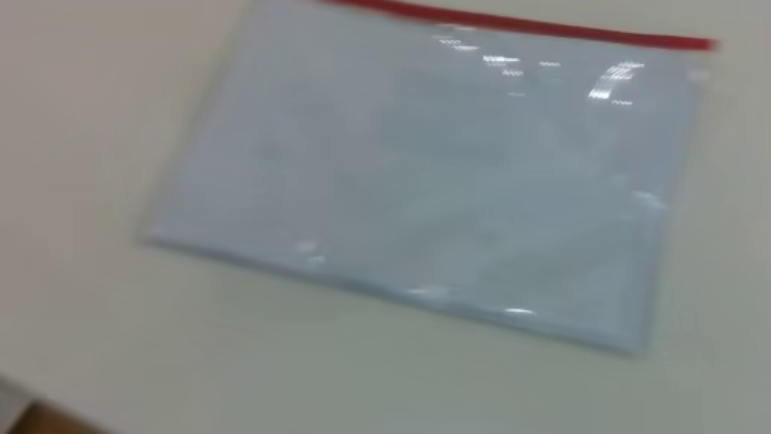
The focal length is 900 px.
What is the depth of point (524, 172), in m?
0.591
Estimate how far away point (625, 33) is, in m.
0.643
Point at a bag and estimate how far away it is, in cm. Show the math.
Pixel: (433, 178)
Opposite edges: (208, 93), (671, 197)
Apparent span = √((671 − 208)² + (197 − 93)²) = 475 px
Actual span ≈ 31.4 cm
Distance from the camera = focal length × actual span / apparent span = 900 × 31.4 / 475 = 59.5 cm
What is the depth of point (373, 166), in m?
0.590
